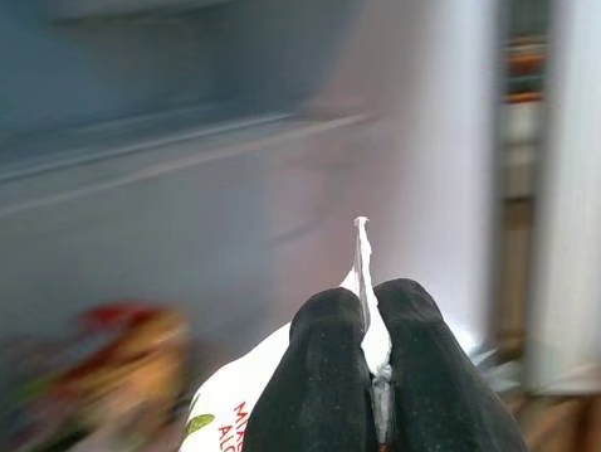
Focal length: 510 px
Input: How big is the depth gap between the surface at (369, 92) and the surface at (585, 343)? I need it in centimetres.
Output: 8 cm
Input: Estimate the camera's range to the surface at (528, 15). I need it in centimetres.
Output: 32 cm
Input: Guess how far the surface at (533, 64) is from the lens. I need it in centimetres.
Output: 33 cm
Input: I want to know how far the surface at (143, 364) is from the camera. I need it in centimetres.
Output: 32 cm
